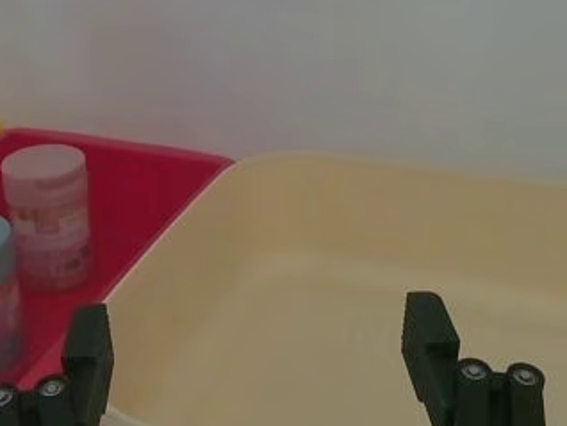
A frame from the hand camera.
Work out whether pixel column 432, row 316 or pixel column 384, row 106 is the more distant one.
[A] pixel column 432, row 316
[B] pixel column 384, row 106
B
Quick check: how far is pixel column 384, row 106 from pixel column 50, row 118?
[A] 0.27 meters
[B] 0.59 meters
A
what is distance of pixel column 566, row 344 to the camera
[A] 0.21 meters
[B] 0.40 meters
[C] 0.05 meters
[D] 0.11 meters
B
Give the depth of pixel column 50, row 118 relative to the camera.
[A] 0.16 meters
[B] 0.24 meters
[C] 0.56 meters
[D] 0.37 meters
C
